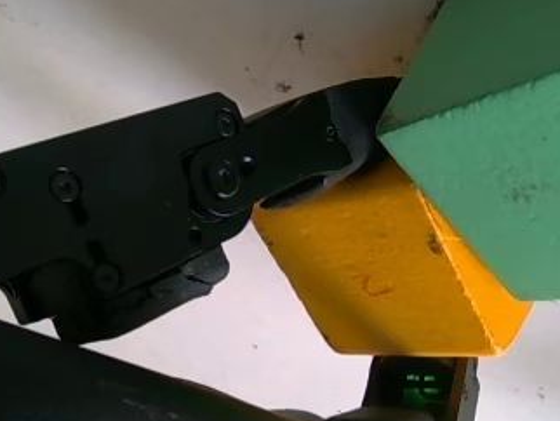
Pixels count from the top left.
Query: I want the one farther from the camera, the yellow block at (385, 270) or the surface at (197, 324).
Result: surface at (197, 324)
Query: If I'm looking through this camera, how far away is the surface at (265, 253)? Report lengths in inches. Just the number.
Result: 10.8
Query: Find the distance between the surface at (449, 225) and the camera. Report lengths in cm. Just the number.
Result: 11.8
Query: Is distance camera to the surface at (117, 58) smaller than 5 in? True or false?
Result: False.
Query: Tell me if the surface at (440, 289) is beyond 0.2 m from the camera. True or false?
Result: False.
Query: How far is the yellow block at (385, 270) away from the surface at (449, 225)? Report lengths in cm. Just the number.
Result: 1.8
